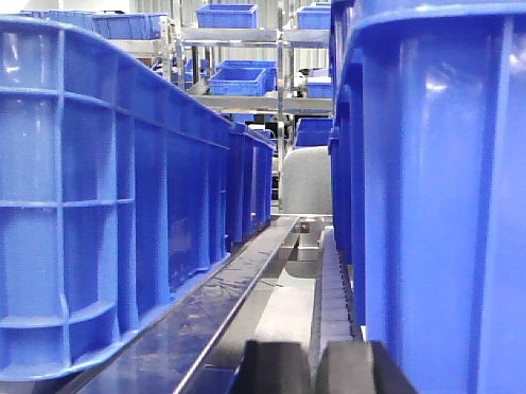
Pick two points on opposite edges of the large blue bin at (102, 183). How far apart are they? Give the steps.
Physical span ~ 15.6 cm
Endpoints: (102, 39), (102, 361)
Span in the image = 361 - 39 = 322 px
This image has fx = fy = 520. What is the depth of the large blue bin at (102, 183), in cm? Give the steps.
Distance from the camera = focal length * physical span / span in the image = 520 * 15.6 / 322 = 25.2 cm
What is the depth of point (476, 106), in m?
0.19
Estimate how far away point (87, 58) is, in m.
0.25
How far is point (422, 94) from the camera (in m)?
0.19
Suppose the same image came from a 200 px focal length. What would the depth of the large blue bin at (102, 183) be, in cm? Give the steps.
Distance from the camera = focal length * physical span / span in the image = 200 * 15.6 / 322 = 9.7 cm
